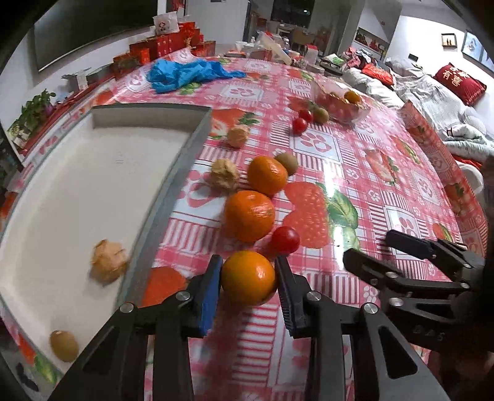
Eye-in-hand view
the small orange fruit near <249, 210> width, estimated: 37 mm.
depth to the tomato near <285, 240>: 139 mm.
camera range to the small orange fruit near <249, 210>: 130 mm.
